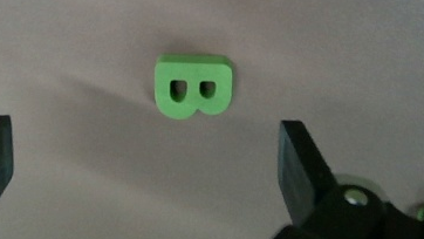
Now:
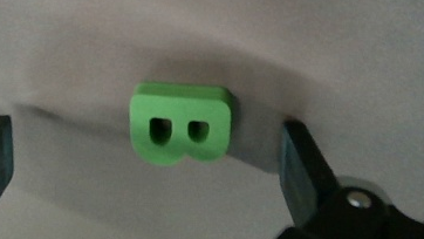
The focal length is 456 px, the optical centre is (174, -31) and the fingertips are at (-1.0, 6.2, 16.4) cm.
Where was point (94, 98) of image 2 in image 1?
[124, 69]
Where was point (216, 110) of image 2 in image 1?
[221, 72]
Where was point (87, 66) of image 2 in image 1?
[117, 44]
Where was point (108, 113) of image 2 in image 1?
[135, 80]
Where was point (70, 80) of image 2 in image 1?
[106, 54]
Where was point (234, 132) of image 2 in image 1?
[235, 91]
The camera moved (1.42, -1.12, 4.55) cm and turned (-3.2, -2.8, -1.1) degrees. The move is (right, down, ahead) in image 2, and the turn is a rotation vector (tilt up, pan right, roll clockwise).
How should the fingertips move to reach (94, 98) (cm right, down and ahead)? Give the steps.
In image 1: (124, 69)
Lens distortion: small
With the camera's turn undone = (124, 69) rotated by (3.2, 2.8, 1.1) degrees = (145, 41)
Parallax in y = 41 - 98 = -57 px
Pixels from centre = 41 - (-31) = 72 px
Depth = (focal length × move down - pixels from centre × move ahead) / parallax = (456 × (-1.12) - 72 × 4.55) / (-57) = (-510.72 - 327.6) / (-57) = -838.32 / (-57) = 14.7 cm
Right of the camera = (x - centre x) × depth / focal length = (94 - 174) × 14.7 / 456 = -2.6 cm
Down from the camera = (y - centre y) × depth / focal length = (98 - (-31)) × 14.7 / 456 = 4.2 cm
From the fingertips = (right, down, depth) - fingertips = (-2.6, 4.2, 14.7) - (-1.0, 6.2, 16.4) = (-1.6, -2.0, -1.7) cm
Is that point where the fingertips would close? no
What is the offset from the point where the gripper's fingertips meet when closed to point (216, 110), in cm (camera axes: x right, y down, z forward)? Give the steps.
In image 1: (221, 72)
Lens distortion: small
With the camera's turn undone = (221, 72) rotated by (3.2, 2.8, 1.1) degrees = (241, 47)
Parallax in y = 47 - 110 = -63 px
Pixels from centre = 47 - (-31) = 78 px
Depth = (focal length × move down - pixels from centre × move ahead) / parallax = (456 × (-1.12) - 78 × 4.55) / (-63) = (-510.72 - 354.9) / (-63) = -865.62 / (-63) = 13.7 cm
Right of the camera = (x - centre x) × depth / focal length = (216 - 174) × 13.7 / 456 = 1.3 cm
Down from the camera = (y - centre y) × depth / focal length = (110 - (-31)) × 13.7 / 456 = 4.2 cm
From the fingertips = (right, down, depth) - fingertips = (1.3, 4.2, 13.7) - (-1.0, 6.2, 16.4) = (2.3, -2.0, -2.7) cm
Is that point where the fingertips would close? no
